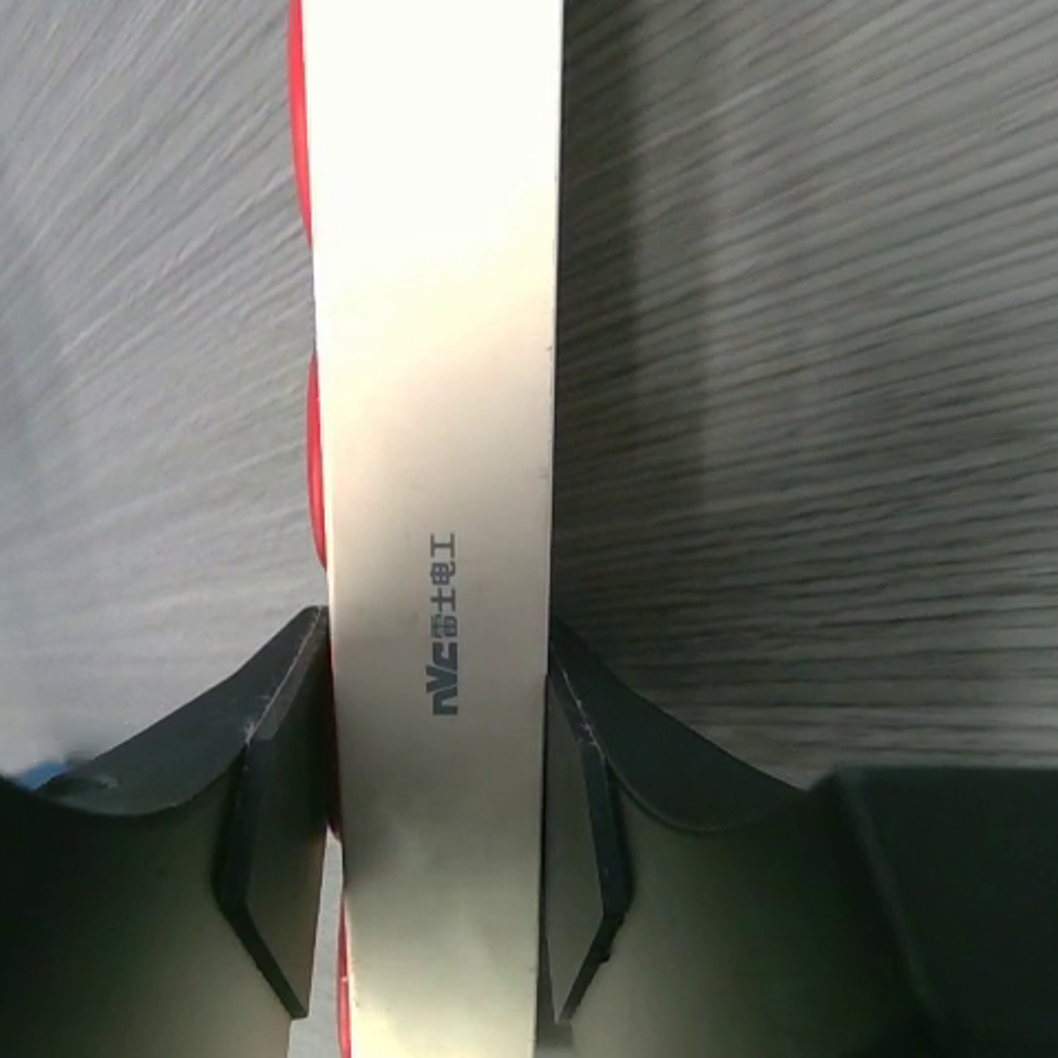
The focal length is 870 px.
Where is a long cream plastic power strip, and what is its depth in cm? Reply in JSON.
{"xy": [431, 98], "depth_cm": 9.1}
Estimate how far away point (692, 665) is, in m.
0.136
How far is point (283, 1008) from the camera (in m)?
0.096
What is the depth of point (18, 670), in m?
0.362
